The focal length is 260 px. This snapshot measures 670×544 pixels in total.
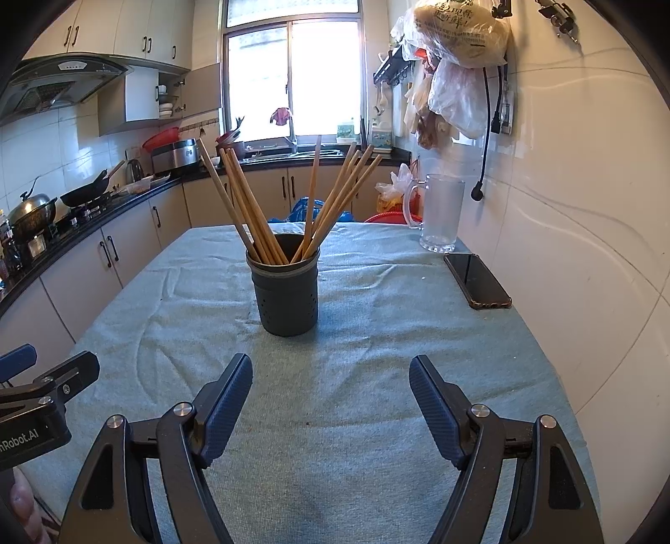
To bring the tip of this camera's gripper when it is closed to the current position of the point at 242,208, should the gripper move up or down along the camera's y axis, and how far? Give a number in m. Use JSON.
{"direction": "up", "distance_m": 0.129}

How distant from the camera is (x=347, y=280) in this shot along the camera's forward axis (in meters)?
0.406

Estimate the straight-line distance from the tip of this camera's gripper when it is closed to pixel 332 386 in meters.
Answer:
0.132

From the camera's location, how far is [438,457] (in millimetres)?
173

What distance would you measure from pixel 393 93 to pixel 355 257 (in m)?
1.540

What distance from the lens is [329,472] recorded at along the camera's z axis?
0.558 ft

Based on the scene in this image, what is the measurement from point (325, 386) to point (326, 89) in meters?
2.124

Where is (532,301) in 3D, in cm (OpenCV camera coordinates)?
(43.3, 2.7, 42.5)

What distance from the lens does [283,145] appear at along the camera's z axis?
1.782 metres

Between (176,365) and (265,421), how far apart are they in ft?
0.447

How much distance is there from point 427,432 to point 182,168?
71.67 inches

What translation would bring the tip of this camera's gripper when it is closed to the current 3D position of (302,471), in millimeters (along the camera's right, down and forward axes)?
(-24, 113, 42)

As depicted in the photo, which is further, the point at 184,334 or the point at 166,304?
the point at 166,304

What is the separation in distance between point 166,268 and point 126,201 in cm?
93.2

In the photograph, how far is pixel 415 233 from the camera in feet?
1.877

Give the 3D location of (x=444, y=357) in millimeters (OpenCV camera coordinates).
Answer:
(132, 80, 270)

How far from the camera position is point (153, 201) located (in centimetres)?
112.2

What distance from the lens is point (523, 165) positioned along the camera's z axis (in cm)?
40.3

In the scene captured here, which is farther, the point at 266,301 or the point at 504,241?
the point at 504,241

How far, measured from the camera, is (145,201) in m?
1.054

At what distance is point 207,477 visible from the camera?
0.155 m

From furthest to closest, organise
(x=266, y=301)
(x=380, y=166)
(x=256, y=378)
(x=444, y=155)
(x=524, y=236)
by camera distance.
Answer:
(x=380, y=166) > (x=444, y=155) > (x=524, y=236) > (x=266, y=301) > (x=256, y=378)

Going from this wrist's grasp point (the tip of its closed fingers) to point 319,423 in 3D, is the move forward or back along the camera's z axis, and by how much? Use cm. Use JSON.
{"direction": "forward", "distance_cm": 8.2}

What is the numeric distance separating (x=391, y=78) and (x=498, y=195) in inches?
53.20

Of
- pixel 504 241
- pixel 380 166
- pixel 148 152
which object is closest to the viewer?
pixel 504 241

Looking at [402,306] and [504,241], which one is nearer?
[402,306]

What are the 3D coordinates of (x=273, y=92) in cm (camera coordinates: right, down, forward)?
(-45.4, -158.3, 158.5)
